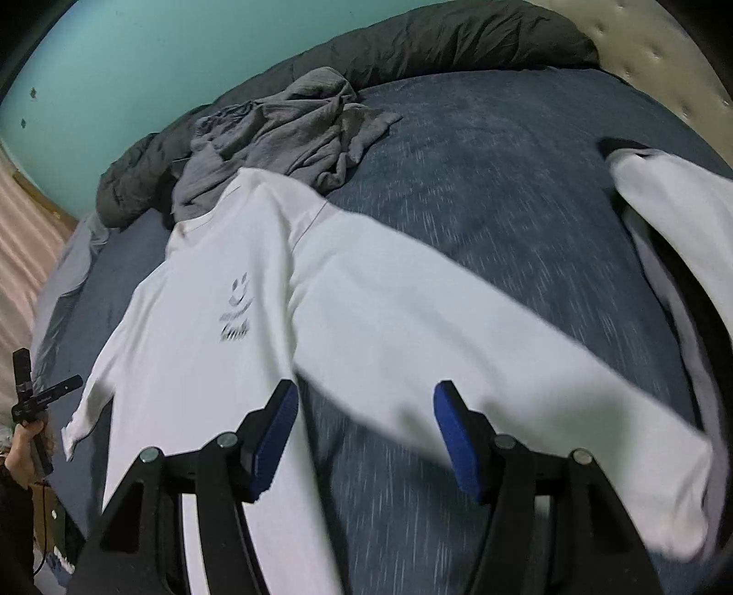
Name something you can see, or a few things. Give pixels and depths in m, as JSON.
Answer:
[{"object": "crumpled grey garment", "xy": [284, 133], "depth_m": 0.380}]

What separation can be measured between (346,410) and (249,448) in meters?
0.138

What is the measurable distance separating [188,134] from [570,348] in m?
0.979

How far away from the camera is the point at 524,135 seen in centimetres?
29.1

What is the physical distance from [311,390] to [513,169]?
1.046ft

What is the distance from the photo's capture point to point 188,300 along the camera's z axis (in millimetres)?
342

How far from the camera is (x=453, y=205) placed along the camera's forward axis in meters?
0.267

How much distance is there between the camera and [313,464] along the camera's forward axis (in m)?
0.187

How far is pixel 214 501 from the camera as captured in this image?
0.048 meters

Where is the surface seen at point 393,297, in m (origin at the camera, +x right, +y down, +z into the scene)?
(0.022, -0.013, 0.237)

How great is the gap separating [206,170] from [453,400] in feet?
1.760

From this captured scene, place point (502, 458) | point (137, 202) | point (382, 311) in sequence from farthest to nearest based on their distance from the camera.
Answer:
point (137, 202)
point (382, 311)
point (502, 458)

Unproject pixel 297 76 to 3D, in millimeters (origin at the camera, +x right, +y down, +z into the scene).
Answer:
(-176, -601, 512)

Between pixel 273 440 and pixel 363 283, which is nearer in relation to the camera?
pixel 273 440

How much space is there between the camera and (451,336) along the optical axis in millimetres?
205

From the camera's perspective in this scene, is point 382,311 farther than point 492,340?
Yes

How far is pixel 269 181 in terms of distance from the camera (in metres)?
0.345

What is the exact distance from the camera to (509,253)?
21.9 cm
